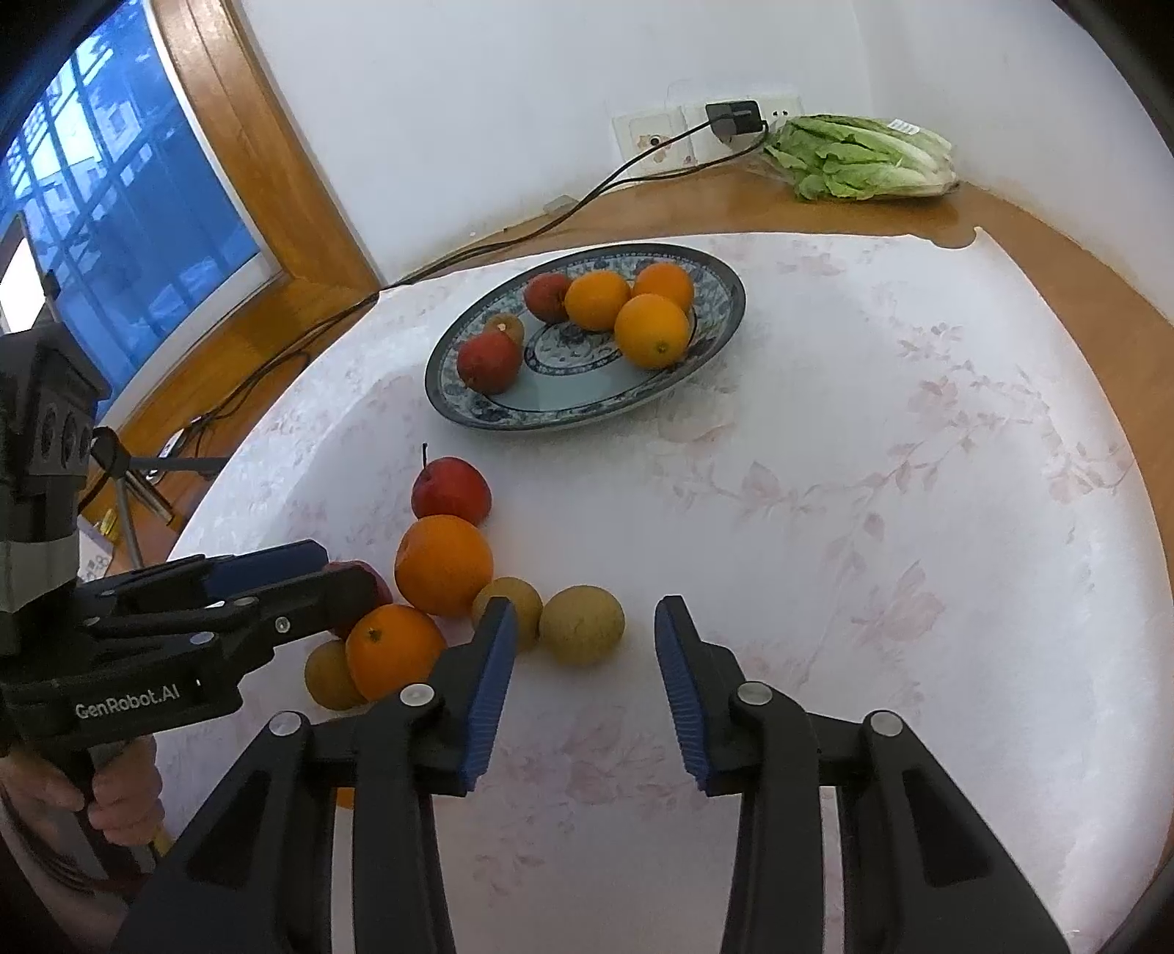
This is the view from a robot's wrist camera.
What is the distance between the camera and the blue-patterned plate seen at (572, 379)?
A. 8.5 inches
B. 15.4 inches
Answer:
A. 8.5 inches
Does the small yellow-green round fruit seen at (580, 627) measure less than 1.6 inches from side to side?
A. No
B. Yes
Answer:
B. Yes
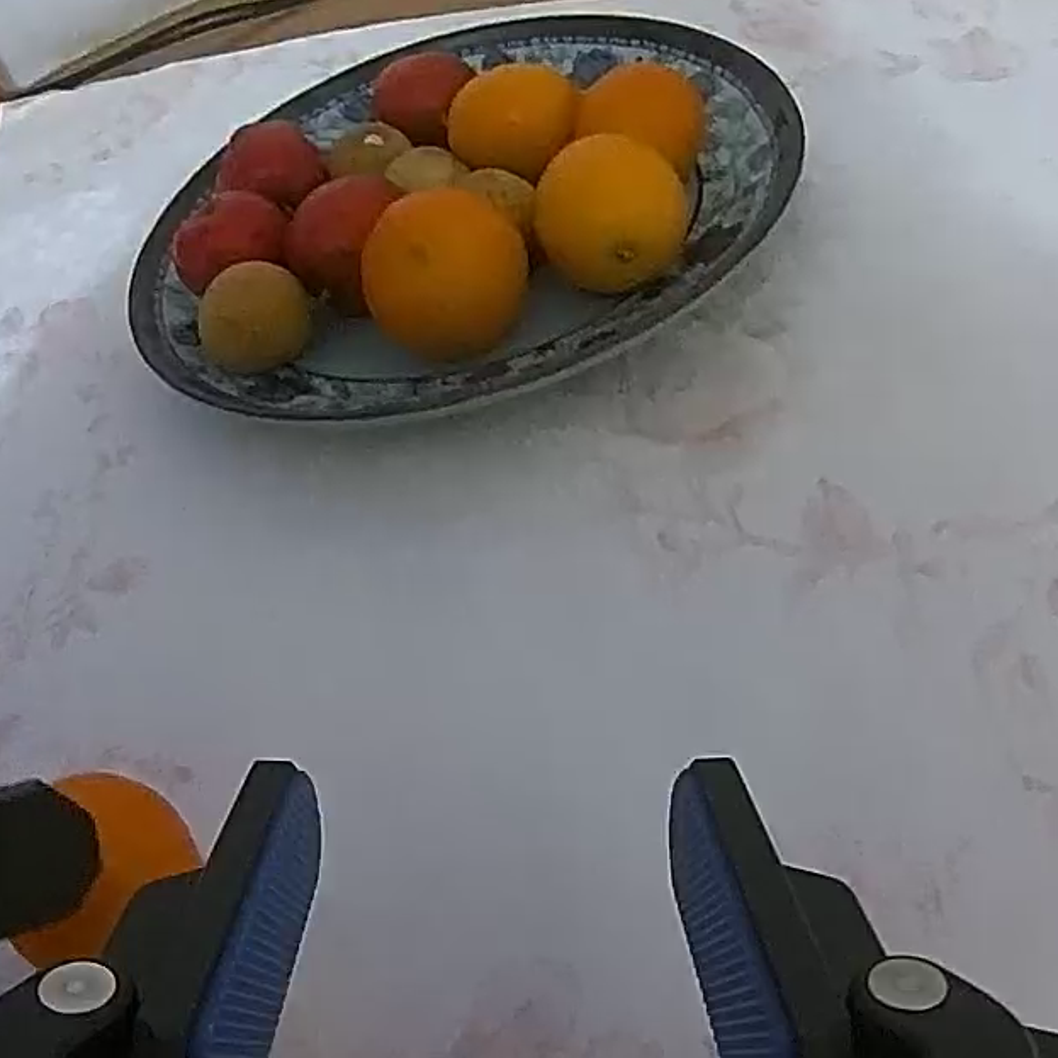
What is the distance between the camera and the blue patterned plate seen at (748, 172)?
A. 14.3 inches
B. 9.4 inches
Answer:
B. 9.4 inches
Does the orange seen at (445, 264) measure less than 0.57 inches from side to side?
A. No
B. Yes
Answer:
A. No
